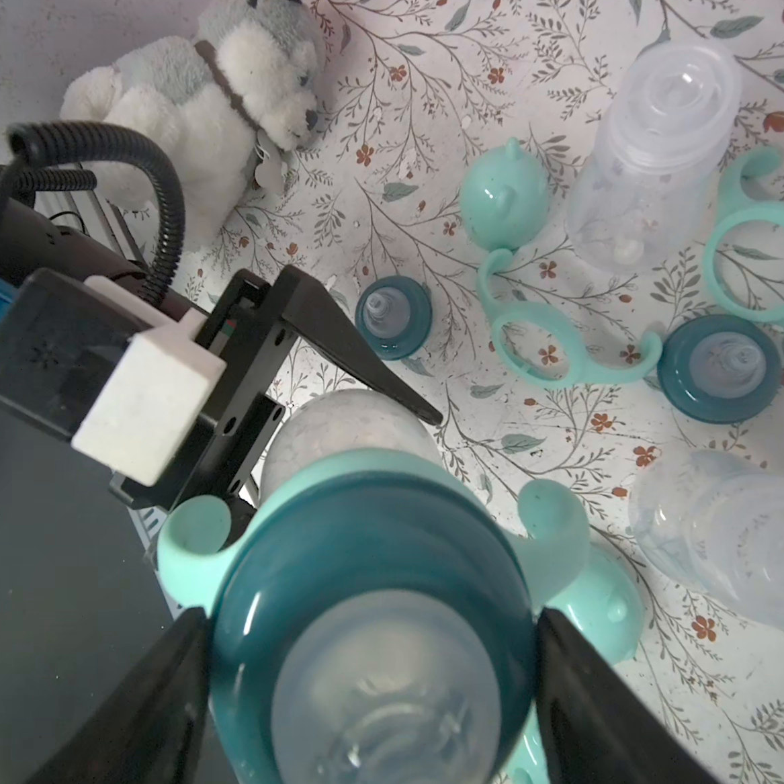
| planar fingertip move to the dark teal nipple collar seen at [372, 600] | left by 0.0 inches / up by 0.9 inches |
